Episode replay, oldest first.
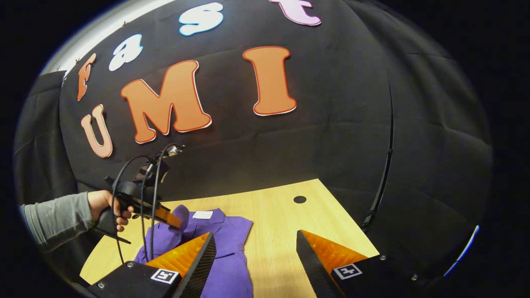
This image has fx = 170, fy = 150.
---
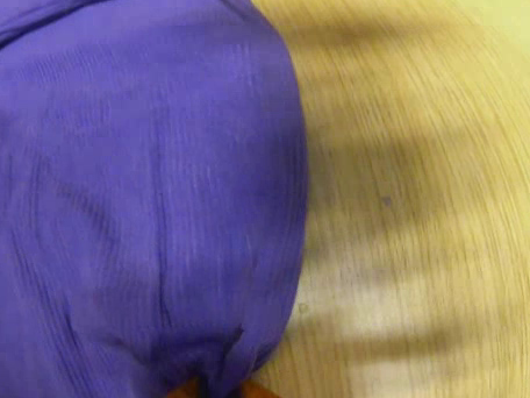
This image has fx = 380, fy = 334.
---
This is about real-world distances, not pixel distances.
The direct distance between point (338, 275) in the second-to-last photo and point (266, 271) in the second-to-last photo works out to 36.6 centimeters.
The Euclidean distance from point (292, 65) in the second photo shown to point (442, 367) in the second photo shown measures 16.0 centimeters.
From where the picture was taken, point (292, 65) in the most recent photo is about 16.4 centimeters away.
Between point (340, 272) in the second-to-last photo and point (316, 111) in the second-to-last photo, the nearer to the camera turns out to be point (340, 272) in the second-to-last photo.
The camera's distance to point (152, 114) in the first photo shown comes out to 49.8 centimeters.
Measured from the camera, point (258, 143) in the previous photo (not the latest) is 63.0 centimeters away.
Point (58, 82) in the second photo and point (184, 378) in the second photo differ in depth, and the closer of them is point (184, 378) in the second photo.
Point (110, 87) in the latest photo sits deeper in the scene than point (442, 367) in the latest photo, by 4.2 centimeters.
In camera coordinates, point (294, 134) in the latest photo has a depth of 15.6 centimeters.
